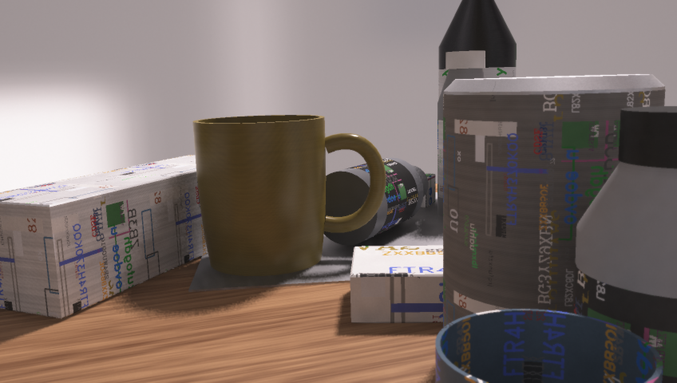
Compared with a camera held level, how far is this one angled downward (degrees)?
10 degrees.
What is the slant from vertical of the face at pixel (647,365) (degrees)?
0 degrees.
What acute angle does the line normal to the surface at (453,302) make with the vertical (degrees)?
90 degrees.
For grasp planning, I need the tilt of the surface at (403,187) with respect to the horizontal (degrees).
70 degrees.
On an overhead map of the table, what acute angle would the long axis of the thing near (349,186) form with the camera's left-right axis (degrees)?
59 degrees.
